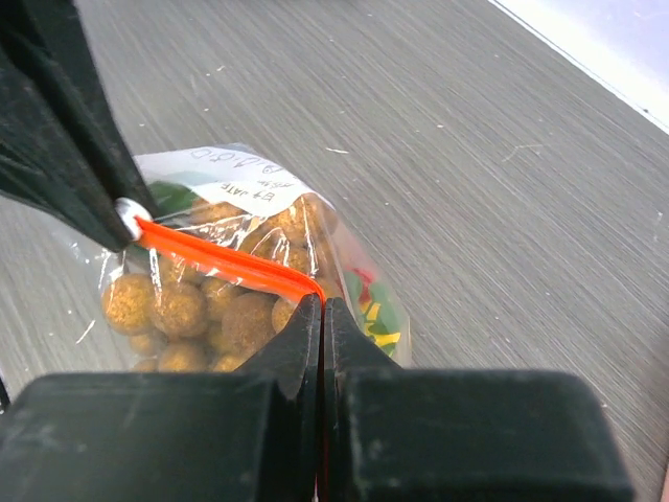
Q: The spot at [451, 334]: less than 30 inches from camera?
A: yes
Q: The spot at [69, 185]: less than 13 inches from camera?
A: yes
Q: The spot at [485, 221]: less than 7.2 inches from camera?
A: no
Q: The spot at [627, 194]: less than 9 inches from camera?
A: no
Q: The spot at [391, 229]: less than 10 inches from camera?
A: no
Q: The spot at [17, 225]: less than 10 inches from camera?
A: no
